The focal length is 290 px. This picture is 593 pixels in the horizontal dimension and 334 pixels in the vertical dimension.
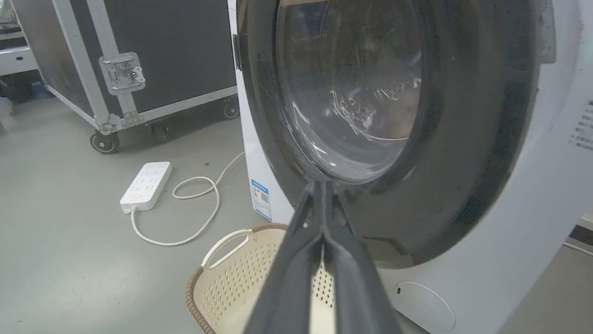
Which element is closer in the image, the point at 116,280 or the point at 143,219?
the point at 116,280

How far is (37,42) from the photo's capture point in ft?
3.819

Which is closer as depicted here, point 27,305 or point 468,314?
point 468,314

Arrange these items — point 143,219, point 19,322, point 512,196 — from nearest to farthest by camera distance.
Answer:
point 512,196 → point 19,322 → point 143,219

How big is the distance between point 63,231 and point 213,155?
534mm

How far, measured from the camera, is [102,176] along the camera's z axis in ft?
3.501

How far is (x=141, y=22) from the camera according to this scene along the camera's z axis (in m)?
0.986

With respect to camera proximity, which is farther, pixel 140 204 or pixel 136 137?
pixel 136 137

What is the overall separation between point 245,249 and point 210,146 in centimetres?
75.4

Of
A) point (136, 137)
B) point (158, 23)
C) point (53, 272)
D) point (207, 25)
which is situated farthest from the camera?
point (136, 137)

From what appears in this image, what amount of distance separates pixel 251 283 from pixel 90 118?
2.955 ft

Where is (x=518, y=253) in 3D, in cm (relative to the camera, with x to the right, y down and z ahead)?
(28.3, 11.0, 33.5)

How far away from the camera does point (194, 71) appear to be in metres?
1.200

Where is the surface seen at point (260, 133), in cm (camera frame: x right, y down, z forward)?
(-7.1, -6.7, 57.1)

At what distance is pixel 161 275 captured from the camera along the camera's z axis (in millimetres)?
690

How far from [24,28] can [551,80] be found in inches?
70.56

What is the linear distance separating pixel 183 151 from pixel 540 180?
1184 mm

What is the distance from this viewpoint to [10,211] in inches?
35.71

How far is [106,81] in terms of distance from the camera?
0.977m

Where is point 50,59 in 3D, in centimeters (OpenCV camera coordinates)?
(-94.6, -41.3, 111.7)

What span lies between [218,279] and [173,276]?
20.1cm

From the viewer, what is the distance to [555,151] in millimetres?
269

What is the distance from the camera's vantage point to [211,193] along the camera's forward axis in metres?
0.955
